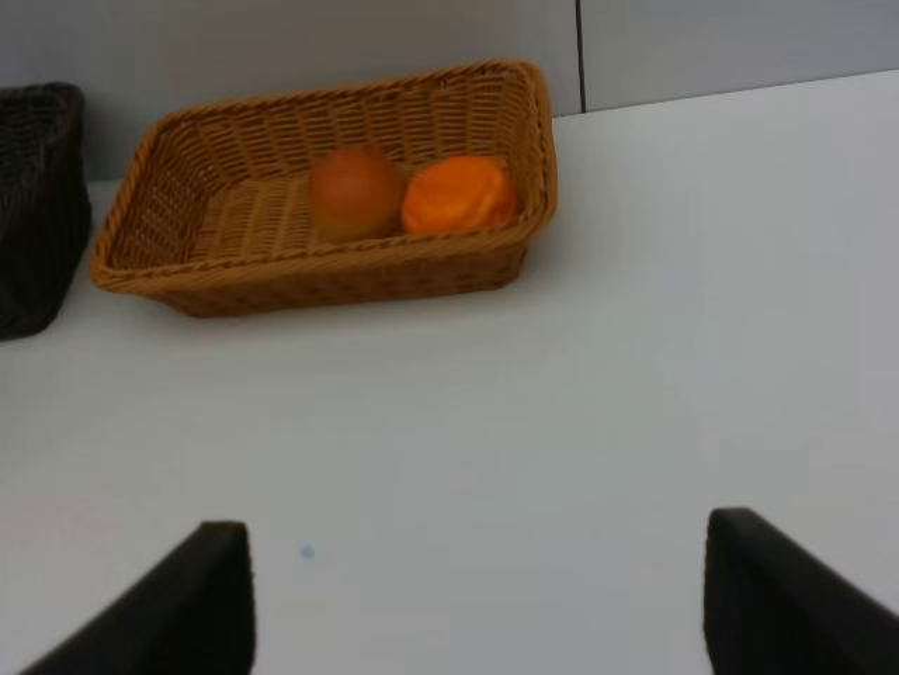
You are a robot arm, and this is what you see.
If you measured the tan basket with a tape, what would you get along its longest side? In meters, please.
0.286 m
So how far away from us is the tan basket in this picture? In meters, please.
0.624 m
